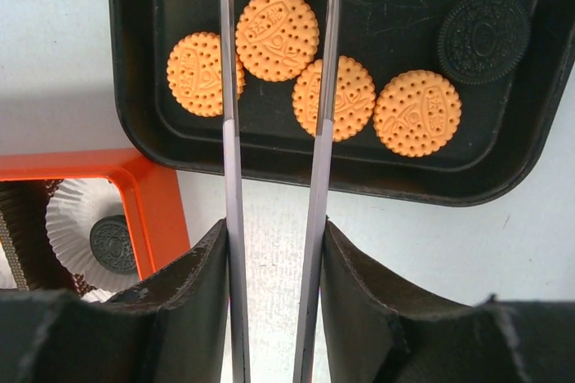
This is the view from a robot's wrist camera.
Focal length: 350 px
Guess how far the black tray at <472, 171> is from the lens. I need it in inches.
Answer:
~8.2 in
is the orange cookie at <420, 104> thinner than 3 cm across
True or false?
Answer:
false
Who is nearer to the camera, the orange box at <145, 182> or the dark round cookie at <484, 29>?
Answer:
the dark round cookie
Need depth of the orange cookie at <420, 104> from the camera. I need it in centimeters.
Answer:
~19.6 cm
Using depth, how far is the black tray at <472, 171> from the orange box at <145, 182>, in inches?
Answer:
~7.6 in
